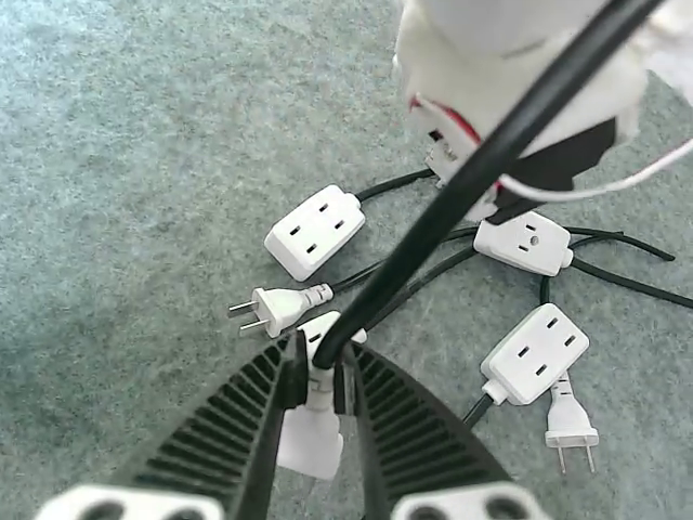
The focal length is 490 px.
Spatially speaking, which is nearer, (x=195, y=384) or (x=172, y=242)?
(x=195, y=384)

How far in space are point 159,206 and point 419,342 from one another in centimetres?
15.2

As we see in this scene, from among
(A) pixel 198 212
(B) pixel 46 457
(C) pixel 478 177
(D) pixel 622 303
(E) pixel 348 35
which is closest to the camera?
(C) pixel 478 177

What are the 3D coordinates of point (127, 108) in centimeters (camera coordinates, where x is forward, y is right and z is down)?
(27.2, -12.7, -8.4)

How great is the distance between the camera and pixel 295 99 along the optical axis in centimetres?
29.9

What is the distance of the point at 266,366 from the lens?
0.367 ft

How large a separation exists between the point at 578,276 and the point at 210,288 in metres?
0.211

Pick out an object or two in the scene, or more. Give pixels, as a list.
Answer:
- black cord [455,184]

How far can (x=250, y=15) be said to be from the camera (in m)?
0.317

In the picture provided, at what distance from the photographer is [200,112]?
28.1 cm

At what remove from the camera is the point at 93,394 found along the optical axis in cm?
21.2

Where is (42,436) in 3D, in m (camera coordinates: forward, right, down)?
(0.202, -0.130, 0.073)

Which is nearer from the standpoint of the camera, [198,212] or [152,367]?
[152,367]

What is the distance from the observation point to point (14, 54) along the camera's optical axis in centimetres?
27.1

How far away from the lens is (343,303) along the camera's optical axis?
0.830 ft

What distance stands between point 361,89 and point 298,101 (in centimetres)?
4.3

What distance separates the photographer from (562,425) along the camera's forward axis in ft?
0.790

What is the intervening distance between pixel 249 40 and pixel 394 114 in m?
0.102
